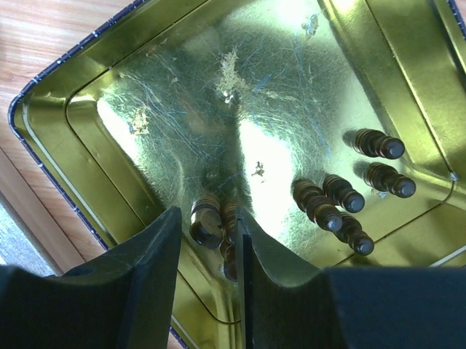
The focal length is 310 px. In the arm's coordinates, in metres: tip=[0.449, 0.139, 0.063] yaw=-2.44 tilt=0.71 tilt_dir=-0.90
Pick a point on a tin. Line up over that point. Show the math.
Tin: at (53, 156)
Spot straight below the gripper: (208, 203)
Gap right in the picture ≈ -0.068 m
Gap up in the picture ≈ 0.028 m
Picture right, in the arm's axes = (cos(yaw), sin(yaw)) = (cos(-2.44), sin(-2.44)) = (-0.764, -0.645)
Picture up, in the arm's axes = (-sin(yaw), cos(yaw)) = (0.645, -0.764)
Move = gap right × picture right + gap up × picture up = -0.068 × (-0.764, -0.645) + 0.028 × (0.645, -0.764) = (0.070, 0.022) m
Goal = tip + move = (0.449, 0.139) + (0.070, 0.022) = (0.519, 0.161) m
Distance to move = √(0.070² + 0.022²) = 0.073 m
Lined up to begin with (within 0.02 m)? 0.073 ≥ 0.02, so no
